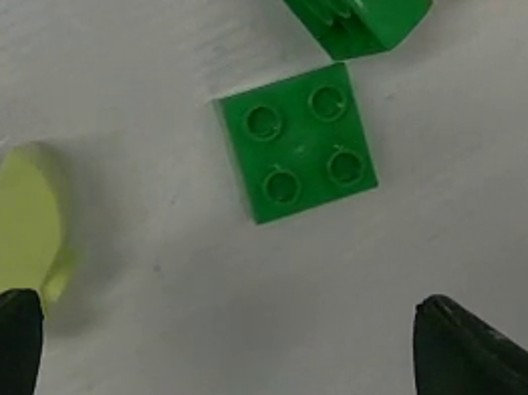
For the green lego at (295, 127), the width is 3.1 cm.
